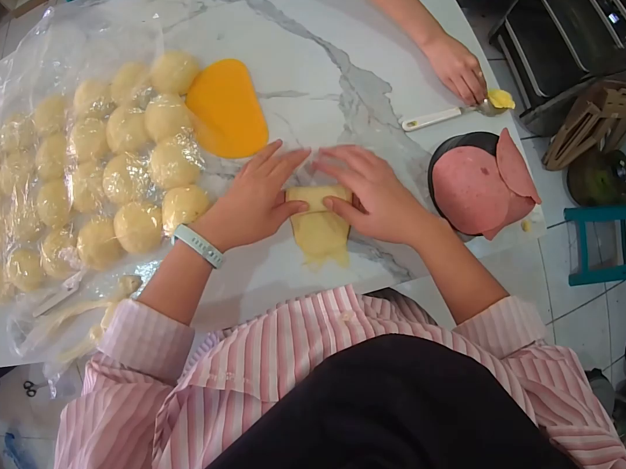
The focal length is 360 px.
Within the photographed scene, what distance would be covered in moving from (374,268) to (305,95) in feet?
0.822

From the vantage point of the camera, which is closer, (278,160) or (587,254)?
(278,160)

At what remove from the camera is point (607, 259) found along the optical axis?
4.393ft

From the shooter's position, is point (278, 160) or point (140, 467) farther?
point (278, 160)

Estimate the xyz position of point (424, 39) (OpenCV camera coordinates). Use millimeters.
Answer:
(161, -282, 448)

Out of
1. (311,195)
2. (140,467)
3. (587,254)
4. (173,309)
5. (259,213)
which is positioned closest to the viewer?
(140,467)

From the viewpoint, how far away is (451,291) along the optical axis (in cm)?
37.6

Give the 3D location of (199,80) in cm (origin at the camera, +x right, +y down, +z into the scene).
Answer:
(-15.9, -21.7, 45.5)

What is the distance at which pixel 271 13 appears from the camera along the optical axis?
0.480 metres

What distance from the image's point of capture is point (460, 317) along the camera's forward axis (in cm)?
38.1

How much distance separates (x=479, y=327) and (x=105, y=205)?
46.3 cm

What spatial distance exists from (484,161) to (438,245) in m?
0.122

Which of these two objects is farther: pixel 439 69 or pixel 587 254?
pixel 587 254

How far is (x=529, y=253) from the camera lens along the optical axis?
1.320 m

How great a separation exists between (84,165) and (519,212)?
566 mm

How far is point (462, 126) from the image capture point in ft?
1.525

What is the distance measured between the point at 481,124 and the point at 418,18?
0.592 ft

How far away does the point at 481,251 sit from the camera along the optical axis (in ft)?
4.354

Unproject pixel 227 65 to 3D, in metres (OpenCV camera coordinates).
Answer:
(-0.120, -0.240, 0.461)

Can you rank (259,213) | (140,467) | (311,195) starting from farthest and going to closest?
(311,195) → (259,213) → (140,467)

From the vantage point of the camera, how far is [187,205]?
1.338 ft

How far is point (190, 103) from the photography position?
45.4cm

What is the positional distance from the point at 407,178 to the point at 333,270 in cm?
15.6
